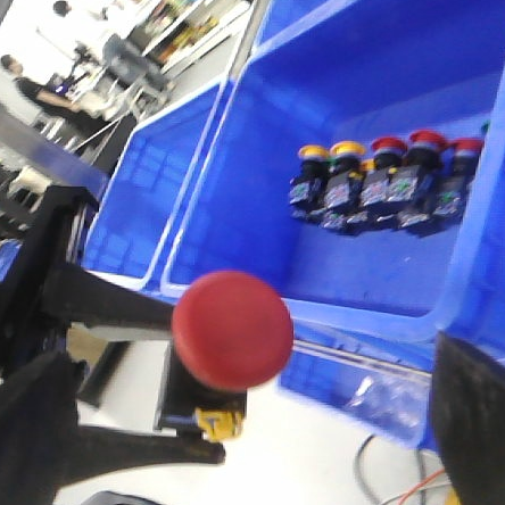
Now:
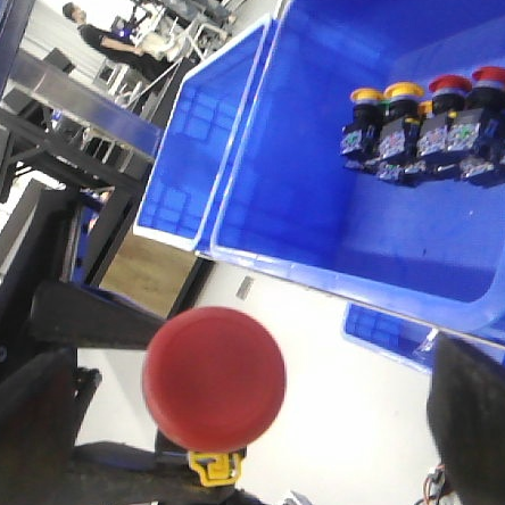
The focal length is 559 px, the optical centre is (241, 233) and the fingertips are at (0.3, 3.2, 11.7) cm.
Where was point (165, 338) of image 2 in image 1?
[195, 294]
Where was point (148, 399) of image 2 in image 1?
[177, 344]
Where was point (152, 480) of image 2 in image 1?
[156, 444]
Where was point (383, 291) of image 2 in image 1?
[340, 313]
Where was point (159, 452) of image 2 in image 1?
[161, 420]
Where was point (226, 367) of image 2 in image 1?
[246, 319]
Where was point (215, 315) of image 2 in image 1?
[236, 278]
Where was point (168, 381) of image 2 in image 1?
[197, 329]
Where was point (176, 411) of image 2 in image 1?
[205, 353]
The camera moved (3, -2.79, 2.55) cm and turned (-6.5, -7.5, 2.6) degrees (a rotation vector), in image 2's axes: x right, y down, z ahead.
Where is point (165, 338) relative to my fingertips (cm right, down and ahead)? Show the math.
Same point in image 1: (195, 294)
Lens distortion: small
With the camera's turn undone = (195, 294) rotated by (6.5, 7.5, -2.6) degrees = (270, 231)
Disparity in y = 231 − 338 = -107 px
Pixels from centre = 231 − 233 = -2 px
Depth = (focal length × move down − pixels from centre × move ahead) ÷ disparity = (559 × (-2.79) − (-2) × 2.55) ÷ (-107) = (-1559.61 − (-5.1)) ÷ (-107) = -1554.51 ÷ (-107) = 14.5 cm
Right of the camera = (x − centre x) × depth ÷ focal length = (165 − 241) × 14.5 ÷ 559 = -2.0 cm
Down from the camera = (y − centre y) × depth ÷ focal length = (338 − 233) × 14.5 ÷ 559 = 2.7 cm
From the fingertips = (right, down, depth) − fingertips = (-2.0, 2.7, 14.5) − (0.3, 3.2, 11.7) = (-2.3, -0.5, 2.8) cm
Would closing now pinch that exact spot? no
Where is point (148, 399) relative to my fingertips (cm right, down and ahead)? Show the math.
Same point in image 1: (177, 344)
Lens distortion: small
With the camera's turn undone = (177, 344) rotated by (6.5, 7.5, -2.6) degrees = (254, 280)
Disparity in y = 280 − 399 = -119 px
Pixels from centre = 280 − 233 = 47 px
Depth = (focal length × move down − pixels from centre × move ahead) ÷ disparity = (559 × (-2.79) − 47 × 2.55) ÷ (-119) = (-1559.61 − 119.85) ÷ (-119) = -1679.46 ÷ (-119) = 14.1 cm
Right of the camera = (x − centre x) × depth ÷ focal length = (148 − 241) × 14.1 ÷ 559 = -2.3 cm
Down from the camera = (y − centre y) × depth ÷ focal length = (399 − 233) × 14.1 ÷ 559 = 4.2 cm
From the fingertips = (right, down, depth) − fingertips = (-2.3, 4.2, 14.1) − (0.3, 3.2, 11.7) = (-2.6, 1.0, 2.4) cm
Would closing now pinch that exact spot? no
